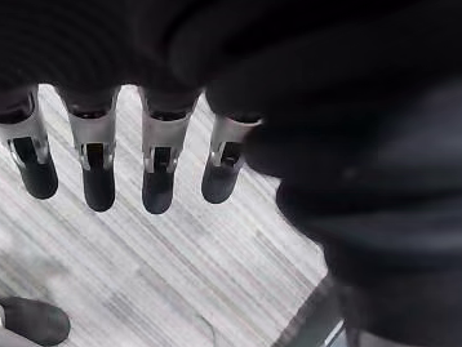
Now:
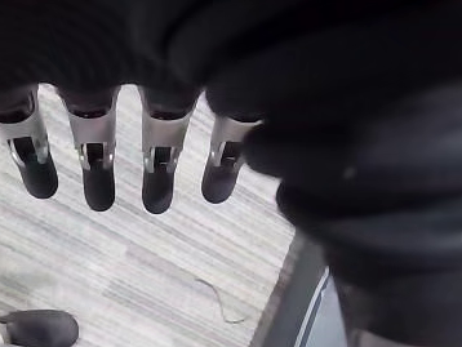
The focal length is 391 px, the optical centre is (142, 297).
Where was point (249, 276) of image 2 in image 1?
[251, 327]
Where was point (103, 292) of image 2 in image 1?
[104, 302]
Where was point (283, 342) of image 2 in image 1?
out of view
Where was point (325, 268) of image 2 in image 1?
[325, 339]
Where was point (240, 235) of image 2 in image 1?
[252, 284]
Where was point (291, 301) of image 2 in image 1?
out of view
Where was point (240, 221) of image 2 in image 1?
[256, 271]
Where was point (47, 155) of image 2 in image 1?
on the gripper
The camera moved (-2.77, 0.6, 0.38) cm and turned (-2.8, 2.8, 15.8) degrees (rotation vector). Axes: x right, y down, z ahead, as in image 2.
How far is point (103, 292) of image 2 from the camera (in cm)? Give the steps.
Same point in image 1: (104, 302)
Lens distortion: small
Corrected for the turn = (104, 302) rotated by (2.8, -2.8, -15.8) degrees = (85, 296)
Disparity in x = 85 − 103 = -18 px
Pixels from centre = 85 − 142 = -57 px
Depth = (focal length × move right − pixels from centre × move ahead) / disparity = (391 × (-2.77) − (-57) × 0.38) / (-18) = (-1083.07 − (-21.66)) / (-18) = -1061.41 / (-18) = 59.0 cm
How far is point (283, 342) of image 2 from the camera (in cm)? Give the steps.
Same point in image 1: out of view, so can't triangulate
Depth ≈ 55.8 cm
